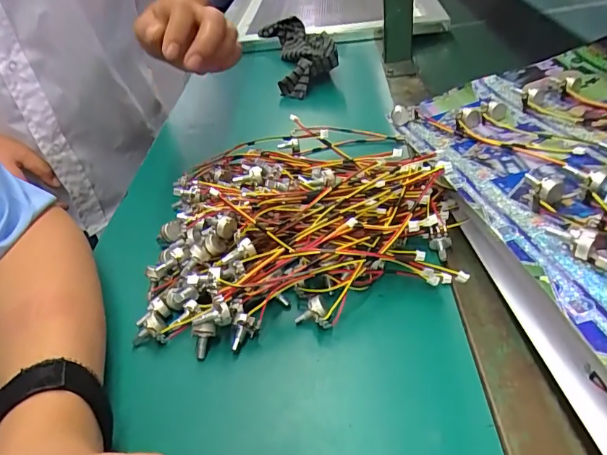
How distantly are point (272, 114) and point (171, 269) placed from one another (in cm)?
42.2

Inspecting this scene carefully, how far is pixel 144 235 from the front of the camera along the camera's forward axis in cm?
68.7

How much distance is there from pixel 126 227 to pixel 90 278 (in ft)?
1.264

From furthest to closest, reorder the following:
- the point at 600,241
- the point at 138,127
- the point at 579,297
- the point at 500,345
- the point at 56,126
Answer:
the point at 138,127, the point at 56,126, the point at 500,345, the point at 600,241, the point at 579,297

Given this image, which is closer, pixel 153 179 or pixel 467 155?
pixel 467 155

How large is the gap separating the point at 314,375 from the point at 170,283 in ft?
0.435

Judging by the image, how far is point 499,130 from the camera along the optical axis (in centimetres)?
37.0

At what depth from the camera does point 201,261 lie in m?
0.331

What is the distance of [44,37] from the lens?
0.489 m

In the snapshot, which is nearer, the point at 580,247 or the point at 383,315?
the point at 580,247

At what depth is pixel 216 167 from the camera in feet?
1.396

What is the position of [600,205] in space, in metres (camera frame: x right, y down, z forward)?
(0.174, -0.013, 0.266)

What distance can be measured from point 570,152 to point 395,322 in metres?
0.172

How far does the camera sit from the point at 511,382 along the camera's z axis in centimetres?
26.6

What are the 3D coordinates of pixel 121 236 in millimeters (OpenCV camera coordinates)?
(-279, 13, 689)

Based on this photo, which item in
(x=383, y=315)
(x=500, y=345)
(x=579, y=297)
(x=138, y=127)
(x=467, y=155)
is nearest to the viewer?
(x=579, y=297)

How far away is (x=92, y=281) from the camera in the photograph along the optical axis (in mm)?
320

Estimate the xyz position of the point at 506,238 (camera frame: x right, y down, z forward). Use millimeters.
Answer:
(120, 6, 269)

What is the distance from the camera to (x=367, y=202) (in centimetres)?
33.8

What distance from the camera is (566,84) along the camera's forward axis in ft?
1.226

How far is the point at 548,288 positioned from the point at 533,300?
0.080 feet

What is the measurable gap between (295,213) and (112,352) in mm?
165

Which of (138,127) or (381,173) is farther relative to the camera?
(138,127)
